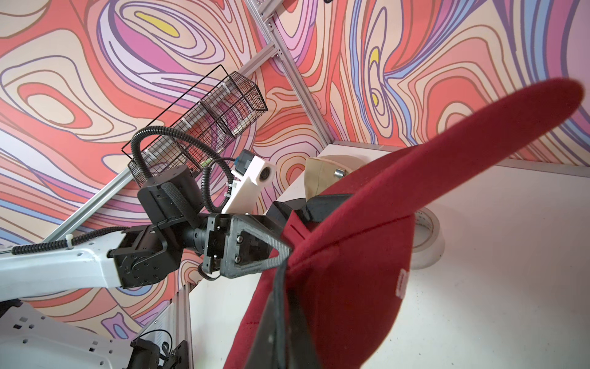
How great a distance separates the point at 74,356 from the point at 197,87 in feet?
1.957

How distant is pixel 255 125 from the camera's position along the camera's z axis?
0.718m

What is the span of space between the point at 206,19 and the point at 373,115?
0.540 m

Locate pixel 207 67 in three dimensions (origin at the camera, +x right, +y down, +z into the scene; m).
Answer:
(-0.229, -0.323, 0.611)

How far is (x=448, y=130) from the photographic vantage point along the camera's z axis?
0.078 m

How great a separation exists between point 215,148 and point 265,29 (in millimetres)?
377

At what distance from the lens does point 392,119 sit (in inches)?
21.66

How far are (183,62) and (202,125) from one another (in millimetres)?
169

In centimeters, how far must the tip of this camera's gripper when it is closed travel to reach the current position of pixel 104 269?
30.2

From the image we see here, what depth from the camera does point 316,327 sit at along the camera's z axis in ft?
0.302

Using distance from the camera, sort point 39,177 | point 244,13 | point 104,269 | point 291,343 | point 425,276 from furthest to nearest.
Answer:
1. point 244,13
2. point 39,177
3. point 425,276
4. point 104,269
5. point 291,343

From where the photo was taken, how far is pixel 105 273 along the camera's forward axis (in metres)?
0.274

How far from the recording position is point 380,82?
50.6cm

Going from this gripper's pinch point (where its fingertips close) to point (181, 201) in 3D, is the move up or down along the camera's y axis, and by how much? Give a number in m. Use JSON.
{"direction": "up", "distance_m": 0.029}

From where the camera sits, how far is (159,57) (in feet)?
1.830

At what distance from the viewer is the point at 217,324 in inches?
20.48

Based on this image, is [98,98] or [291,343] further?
[98,98]

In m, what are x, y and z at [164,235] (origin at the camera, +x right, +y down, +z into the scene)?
(-0.168, 0.066, 0.289)

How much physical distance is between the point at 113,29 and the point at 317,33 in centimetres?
51.3

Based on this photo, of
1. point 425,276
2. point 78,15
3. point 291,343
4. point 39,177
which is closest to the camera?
point 291,343

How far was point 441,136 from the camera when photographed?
0.259ft

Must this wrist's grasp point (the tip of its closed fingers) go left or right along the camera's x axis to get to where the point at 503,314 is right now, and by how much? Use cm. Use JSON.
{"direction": "right", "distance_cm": 27.5}

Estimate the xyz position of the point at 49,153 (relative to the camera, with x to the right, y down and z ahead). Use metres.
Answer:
(-0.579, -0.071, 0.507)

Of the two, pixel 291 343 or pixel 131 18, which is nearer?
pixel 291 343

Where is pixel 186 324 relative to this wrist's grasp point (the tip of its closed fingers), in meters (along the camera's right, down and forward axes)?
(-0.279, 0.319, 0.488)

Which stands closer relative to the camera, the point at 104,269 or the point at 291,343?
the point at 291,343

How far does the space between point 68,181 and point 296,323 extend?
729 millimetres
